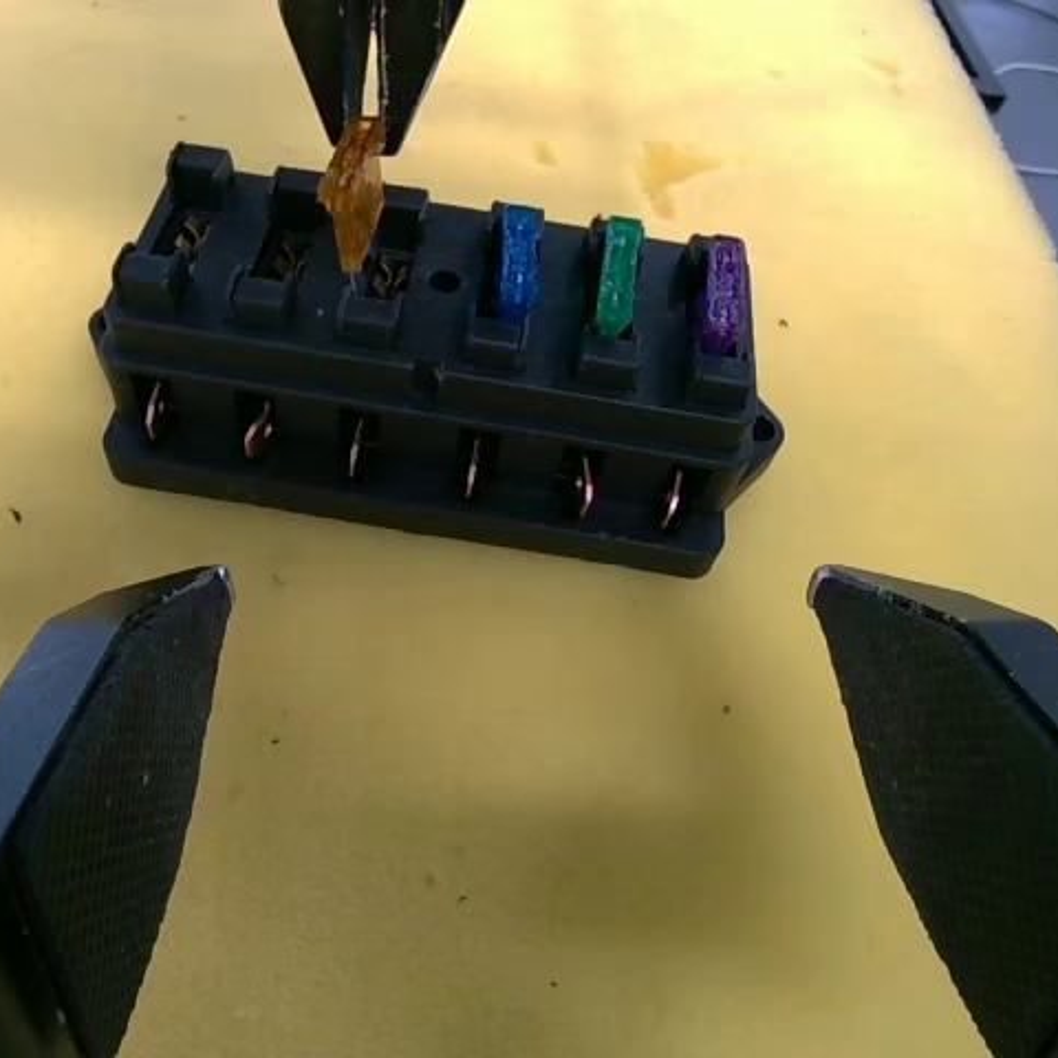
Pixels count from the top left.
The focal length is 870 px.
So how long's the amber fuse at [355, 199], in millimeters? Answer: 21 millimetres
